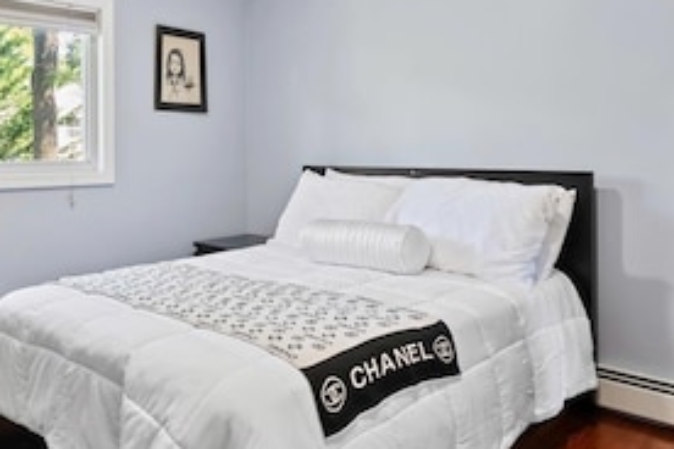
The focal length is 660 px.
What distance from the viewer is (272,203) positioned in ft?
14.0

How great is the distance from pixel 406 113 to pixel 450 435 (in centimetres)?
201

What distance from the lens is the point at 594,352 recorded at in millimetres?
3217

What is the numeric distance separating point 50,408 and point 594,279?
7.61 ft

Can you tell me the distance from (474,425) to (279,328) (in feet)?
2.17

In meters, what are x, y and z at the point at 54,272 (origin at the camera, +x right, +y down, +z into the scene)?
(-1.47, 0.25, 3.27)

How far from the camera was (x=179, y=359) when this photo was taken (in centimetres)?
165

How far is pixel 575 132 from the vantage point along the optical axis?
10.4 feet

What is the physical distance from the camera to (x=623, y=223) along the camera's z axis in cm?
312

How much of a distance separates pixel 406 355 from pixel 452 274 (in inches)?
37.5

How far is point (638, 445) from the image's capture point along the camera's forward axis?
2970mm

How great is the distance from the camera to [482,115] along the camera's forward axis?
3.41 meters

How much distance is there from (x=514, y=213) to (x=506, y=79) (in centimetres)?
79

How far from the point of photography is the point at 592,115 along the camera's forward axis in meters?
3.14

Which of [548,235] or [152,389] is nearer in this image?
[152,389]

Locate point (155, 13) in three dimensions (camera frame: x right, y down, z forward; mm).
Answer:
(-1069, -1243, 3668)

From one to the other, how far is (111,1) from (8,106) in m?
0.83

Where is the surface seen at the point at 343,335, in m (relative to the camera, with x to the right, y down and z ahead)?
(0.00, 0.30, 1.89)

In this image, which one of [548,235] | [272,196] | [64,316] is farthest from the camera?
[272,196]

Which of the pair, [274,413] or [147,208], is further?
[147,208]

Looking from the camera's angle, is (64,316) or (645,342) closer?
(64,316)

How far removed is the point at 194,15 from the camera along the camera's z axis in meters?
3.92

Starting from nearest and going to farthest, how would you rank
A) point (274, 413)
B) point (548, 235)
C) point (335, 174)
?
point (274, 413) < point (548, 235) < point (335, 174)
